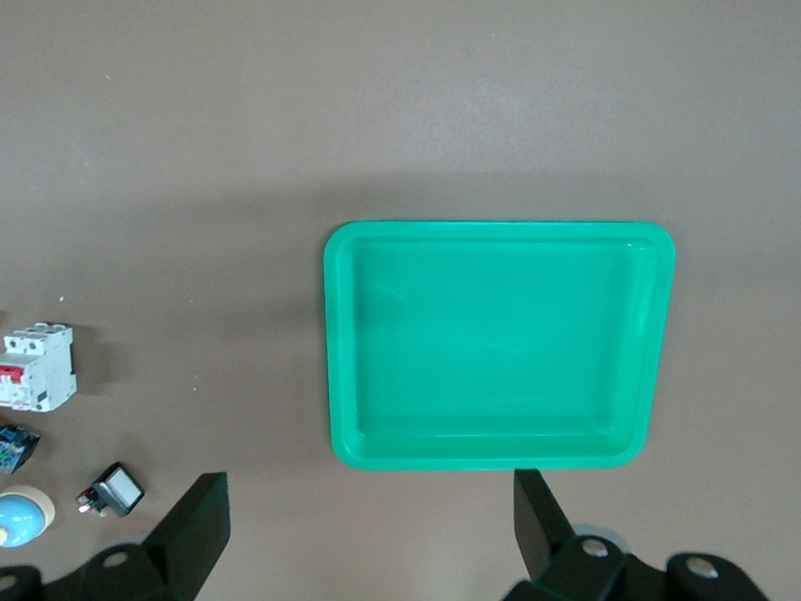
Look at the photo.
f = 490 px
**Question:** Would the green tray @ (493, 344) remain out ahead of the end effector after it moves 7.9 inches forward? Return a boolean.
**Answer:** true

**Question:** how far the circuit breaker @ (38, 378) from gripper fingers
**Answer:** Around 17.5 inches, I'd say.

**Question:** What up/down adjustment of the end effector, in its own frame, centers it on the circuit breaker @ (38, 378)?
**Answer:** Go 1.8 inches down.

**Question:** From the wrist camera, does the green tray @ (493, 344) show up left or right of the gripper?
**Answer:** It's right for the green tray @ (493, 344).

